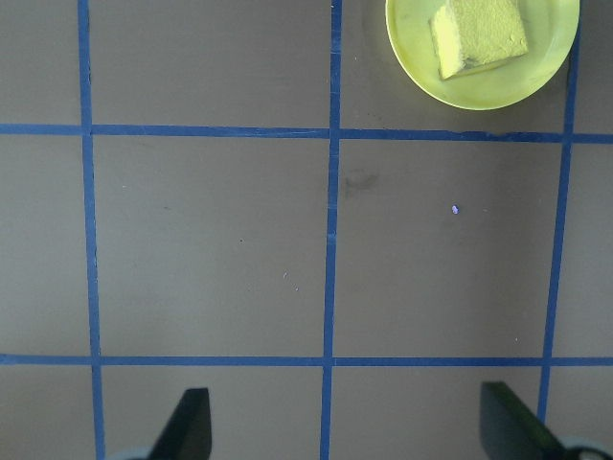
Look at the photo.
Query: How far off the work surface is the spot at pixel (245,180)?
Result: About 0 centimeters
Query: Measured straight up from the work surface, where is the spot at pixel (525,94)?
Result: About 2 centimeters
